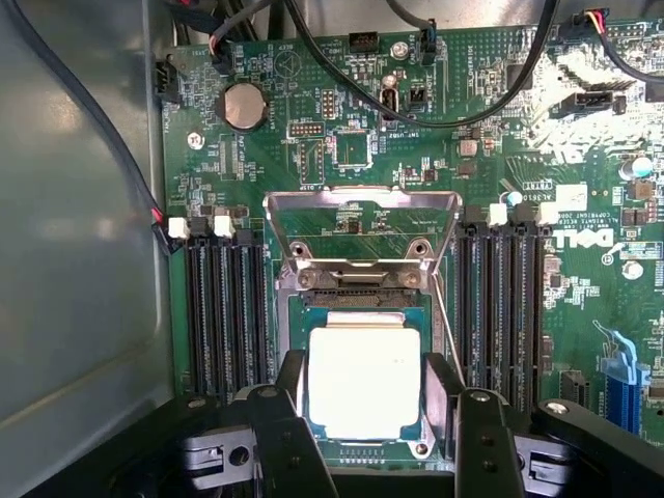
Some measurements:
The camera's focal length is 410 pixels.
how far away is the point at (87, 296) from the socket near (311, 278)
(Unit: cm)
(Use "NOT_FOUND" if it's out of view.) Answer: 8.8 centimetres
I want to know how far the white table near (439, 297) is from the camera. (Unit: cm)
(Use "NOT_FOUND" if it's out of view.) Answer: NOT_FOUND
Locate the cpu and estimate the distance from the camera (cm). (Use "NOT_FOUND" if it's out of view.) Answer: (362, 380), 14.2 centimetres
